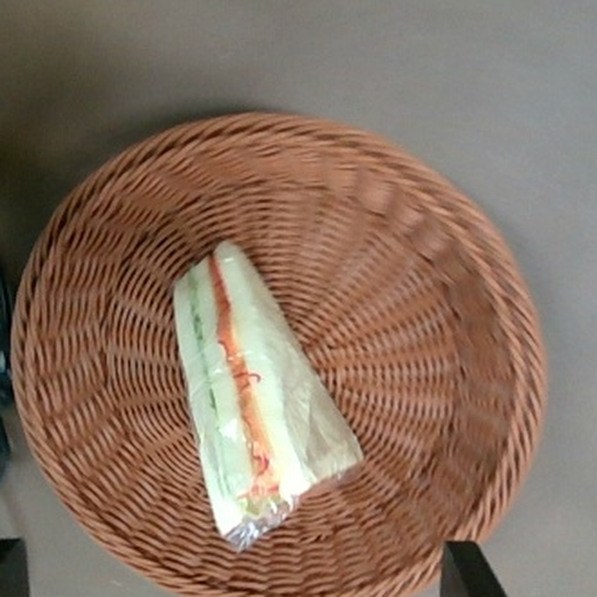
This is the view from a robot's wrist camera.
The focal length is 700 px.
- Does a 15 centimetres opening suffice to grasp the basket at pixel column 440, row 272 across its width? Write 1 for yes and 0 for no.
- 0
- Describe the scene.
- A wedge-shaped sandwich in clear plastic wrap lies in a round, brown woven basket. The basket sits on a plain grey surface, seen from above. Dark gripper parts show at the bottom corners, and a dark object is partly visible at the left edge.
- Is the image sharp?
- No, it's somewhat soft and grainy.
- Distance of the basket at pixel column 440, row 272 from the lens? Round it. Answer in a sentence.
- I'd say 39 centimetres.
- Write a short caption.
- A plastic-wrapped sandwich rests in a round wicker basket.
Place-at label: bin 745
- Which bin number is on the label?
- Bin 745
